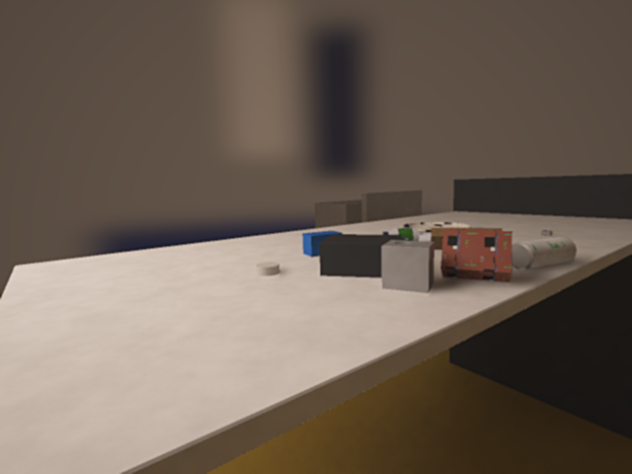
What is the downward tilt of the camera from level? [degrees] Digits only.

8

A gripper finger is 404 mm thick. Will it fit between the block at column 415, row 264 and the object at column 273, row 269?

nope

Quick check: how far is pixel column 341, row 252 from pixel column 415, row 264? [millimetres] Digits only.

153

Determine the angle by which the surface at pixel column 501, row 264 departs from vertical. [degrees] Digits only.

34

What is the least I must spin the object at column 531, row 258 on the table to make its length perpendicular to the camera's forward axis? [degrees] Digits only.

23

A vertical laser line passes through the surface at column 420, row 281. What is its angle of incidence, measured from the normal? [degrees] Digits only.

90

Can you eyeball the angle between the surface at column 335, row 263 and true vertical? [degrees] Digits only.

0

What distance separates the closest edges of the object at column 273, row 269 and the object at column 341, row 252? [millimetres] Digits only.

87

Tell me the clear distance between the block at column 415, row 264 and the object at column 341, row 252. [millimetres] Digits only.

6

